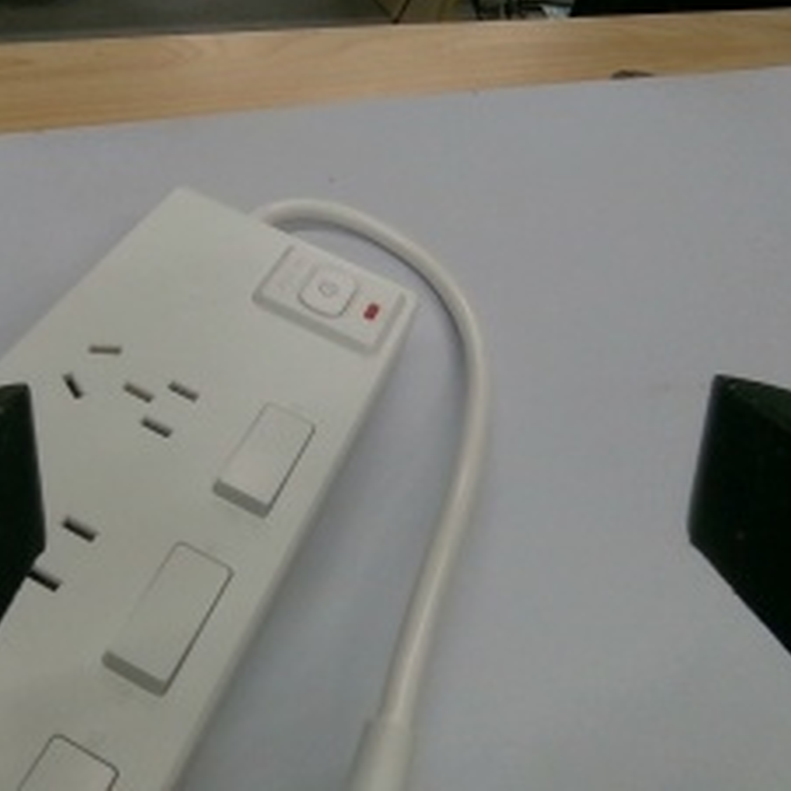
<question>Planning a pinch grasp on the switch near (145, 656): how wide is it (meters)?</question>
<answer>0.013</answer>
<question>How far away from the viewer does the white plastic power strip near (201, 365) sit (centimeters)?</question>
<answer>19.8</answer>
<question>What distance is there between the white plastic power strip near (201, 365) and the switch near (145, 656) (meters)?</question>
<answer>0.076</answer>
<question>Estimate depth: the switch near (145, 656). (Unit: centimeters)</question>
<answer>14.8</answer>
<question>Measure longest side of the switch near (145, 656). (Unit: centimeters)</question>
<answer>2.9</answer>
